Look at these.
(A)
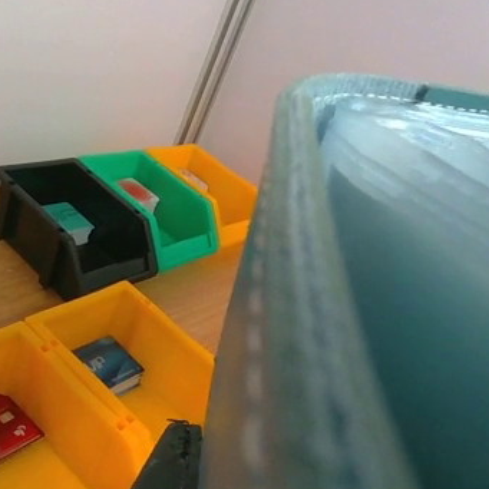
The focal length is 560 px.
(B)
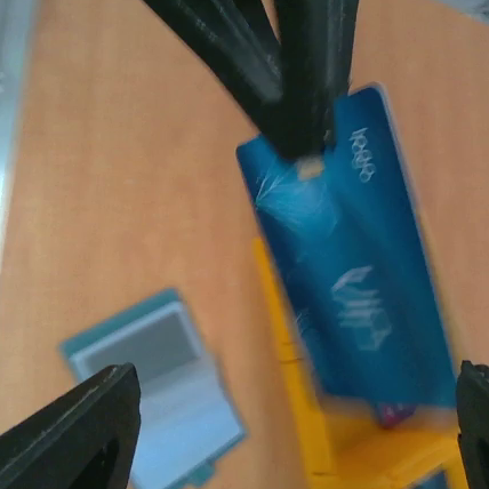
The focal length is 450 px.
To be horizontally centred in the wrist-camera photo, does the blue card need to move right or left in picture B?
left
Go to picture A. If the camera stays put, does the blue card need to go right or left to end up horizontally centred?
right
